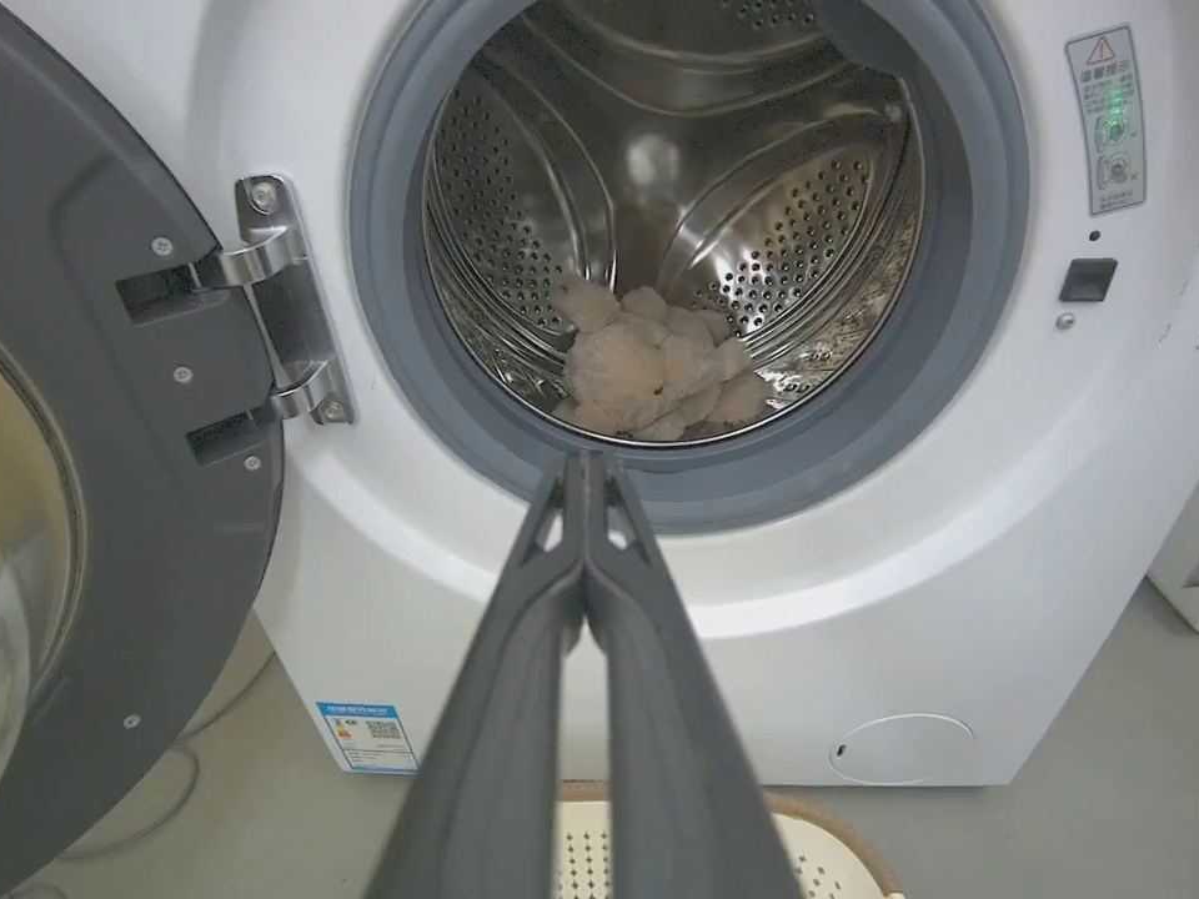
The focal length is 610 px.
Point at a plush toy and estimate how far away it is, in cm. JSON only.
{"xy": [661, 376], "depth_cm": 56.6}
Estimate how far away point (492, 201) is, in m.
0.572
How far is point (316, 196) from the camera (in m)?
0.305
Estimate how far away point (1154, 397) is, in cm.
31.2
